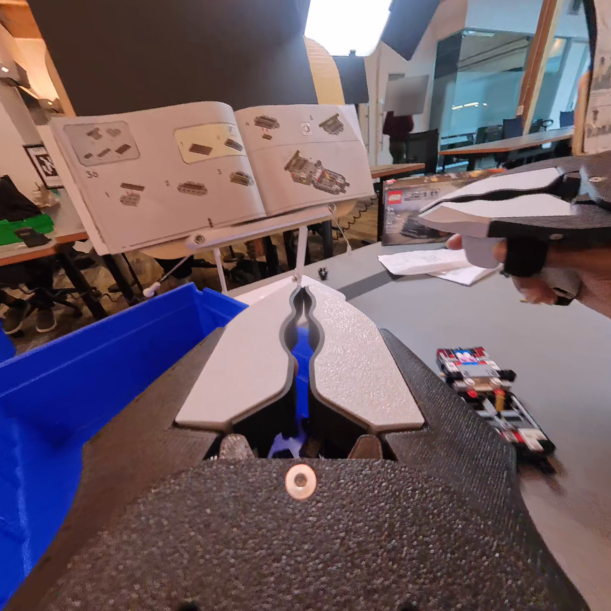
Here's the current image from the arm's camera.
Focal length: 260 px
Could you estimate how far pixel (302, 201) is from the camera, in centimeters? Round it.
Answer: ~34 cm
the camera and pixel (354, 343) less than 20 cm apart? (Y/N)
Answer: Y
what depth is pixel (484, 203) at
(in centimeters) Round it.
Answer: ~19 cm
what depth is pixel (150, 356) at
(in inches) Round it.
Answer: ~13 in
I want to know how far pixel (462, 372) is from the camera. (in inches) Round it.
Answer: ~10 in
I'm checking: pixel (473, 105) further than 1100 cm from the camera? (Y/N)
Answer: N
